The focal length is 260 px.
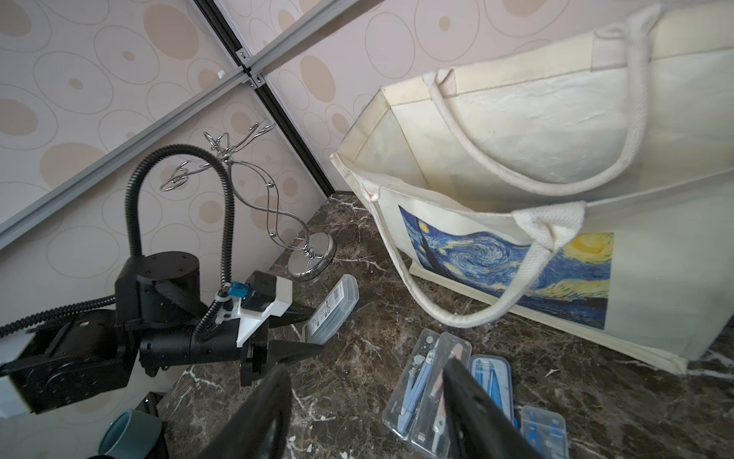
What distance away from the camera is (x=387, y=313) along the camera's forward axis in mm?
481

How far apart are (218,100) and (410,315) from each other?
695 mm

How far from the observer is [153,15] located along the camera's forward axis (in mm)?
570

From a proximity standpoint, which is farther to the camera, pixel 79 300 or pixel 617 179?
pixel 79 300

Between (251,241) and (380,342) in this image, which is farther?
(251,241)

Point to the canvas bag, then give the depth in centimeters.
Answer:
(655,286), 20.2 centimeters

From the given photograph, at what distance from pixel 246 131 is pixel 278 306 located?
2.049 feet

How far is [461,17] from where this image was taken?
381 millimetres

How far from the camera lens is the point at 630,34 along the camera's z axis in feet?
0.651

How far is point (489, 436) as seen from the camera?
6.1cm

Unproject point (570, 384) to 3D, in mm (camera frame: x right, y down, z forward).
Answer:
(243, 174, 303)

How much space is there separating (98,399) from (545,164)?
97.1 centimetres

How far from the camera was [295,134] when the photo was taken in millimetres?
821

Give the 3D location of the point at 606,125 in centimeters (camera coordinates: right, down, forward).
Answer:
(23.3, -9.2, 24.8)

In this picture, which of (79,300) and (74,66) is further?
(79,300)

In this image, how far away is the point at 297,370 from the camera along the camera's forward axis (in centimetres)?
49.3

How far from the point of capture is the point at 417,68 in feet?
1.543

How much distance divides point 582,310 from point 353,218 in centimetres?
55.6
